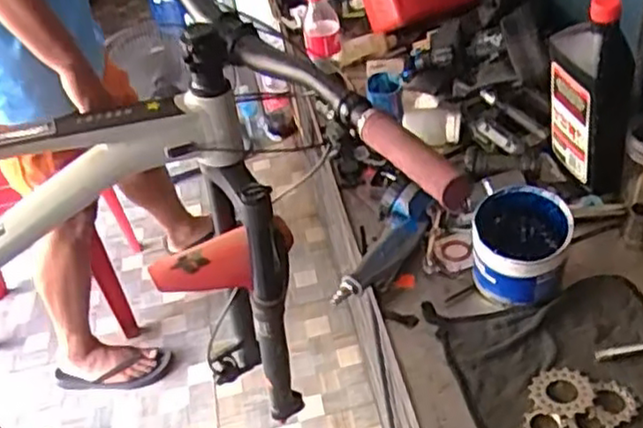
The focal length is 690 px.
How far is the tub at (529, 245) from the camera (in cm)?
74.5
